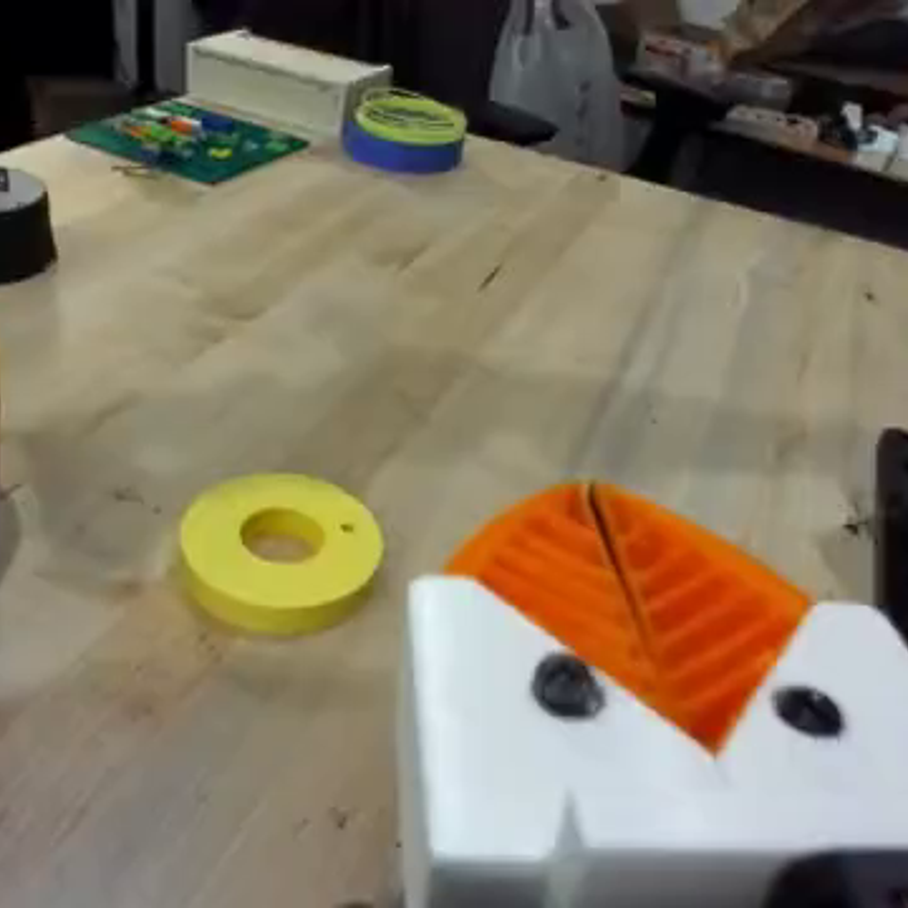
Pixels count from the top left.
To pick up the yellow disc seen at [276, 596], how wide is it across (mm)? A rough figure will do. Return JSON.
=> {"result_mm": 85}
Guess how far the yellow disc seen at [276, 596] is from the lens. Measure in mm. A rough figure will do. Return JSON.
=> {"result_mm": 372}
